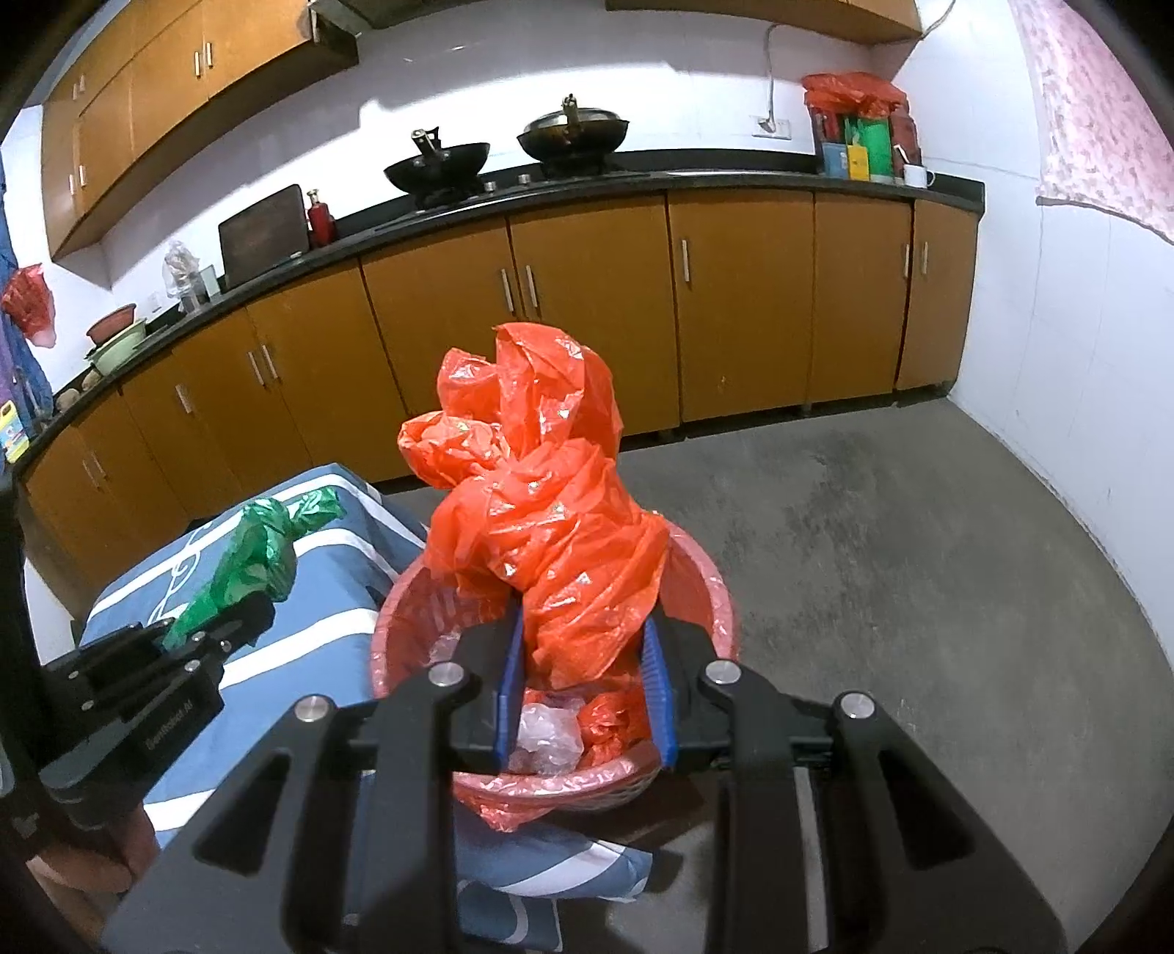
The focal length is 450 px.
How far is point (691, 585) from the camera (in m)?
0.347
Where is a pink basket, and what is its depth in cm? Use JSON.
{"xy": [422, 610], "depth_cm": 36.7}
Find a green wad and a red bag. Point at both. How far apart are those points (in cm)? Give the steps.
Green wad: at (258, 561), depth ≈ 16.6 cm
Red bag: at (540, 518), depth ≈ 11.0 cm
Offset in the image plane ≈ 14.2 cm
Depth offset = 16.6 - 11.0 = 5.6 cm
Distance = √(offset in the image plane² + depth offset²) = √(14.2² + 5.6²) = 15.3 cm
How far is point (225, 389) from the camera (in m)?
1.022
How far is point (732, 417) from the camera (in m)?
1.342
